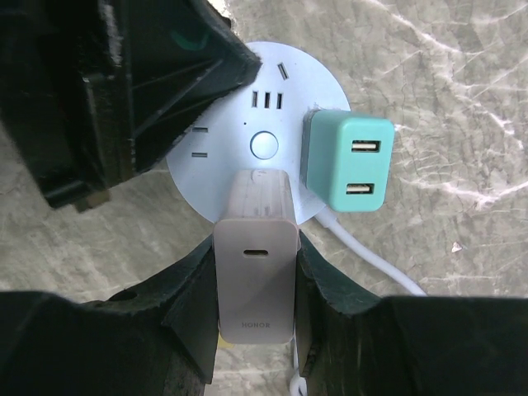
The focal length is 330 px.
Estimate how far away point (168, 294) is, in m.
0.076
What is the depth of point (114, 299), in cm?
7.2
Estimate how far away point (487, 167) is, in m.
0.234
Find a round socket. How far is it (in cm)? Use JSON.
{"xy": [235, 124], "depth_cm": 16.0}
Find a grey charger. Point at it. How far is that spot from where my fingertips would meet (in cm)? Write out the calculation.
Where the fingertips would meet: at (258, 236), depth ≈ 14.9 cm
Grey charger: at (255, 247), depth ≈ 11.1 cm
Ahead = object depth - fingertip depth = 11.1 - 14.9 = -3.8 cm
Right of the fingertips ≈ 0.0 cm
Down from the fingertips ≈ -0.1 cm
Distance = √(ahead² + right² + down²) = √((-3.8)² + 0.0² + (-0.1)²) = 3.8 cm
